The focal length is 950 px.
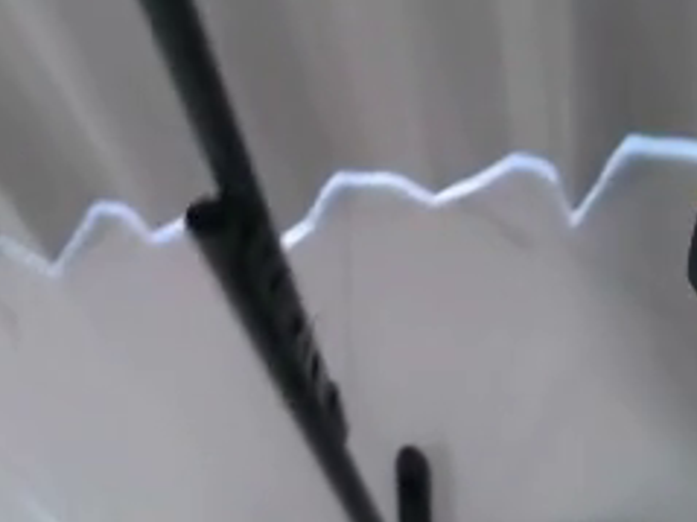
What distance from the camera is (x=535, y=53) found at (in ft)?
3.86

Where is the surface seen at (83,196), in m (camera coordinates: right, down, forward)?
(-0.393, -0.094, 1.370)

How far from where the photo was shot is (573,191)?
130.1cm

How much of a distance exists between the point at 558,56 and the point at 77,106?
610 mm

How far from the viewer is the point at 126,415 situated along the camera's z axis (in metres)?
1.24

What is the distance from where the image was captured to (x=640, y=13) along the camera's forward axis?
113.1 cm

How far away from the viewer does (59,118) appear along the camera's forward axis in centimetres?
123.1

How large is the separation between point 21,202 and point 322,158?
42.9 centimetres

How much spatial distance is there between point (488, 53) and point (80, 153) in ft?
1.86

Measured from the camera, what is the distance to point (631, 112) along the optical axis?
1266 millimetres

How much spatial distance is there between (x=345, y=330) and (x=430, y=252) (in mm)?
160

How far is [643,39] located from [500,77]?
174 mm

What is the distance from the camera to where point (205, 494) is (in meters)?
1.15

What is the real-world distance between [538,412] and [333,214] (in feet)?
1.33

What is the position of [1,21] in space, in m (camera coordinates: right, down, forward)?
(-0.413, -0.284, 1.084)

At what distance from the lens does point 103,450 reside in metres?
1.21

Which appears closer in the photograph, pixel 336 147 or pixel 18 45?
pixel 18 45

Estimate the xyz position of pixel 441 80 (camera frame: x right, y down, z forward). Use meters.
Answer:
(0.116, -0.230, 1.214)

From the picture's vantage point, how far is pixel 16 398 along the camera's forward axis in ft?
4.18
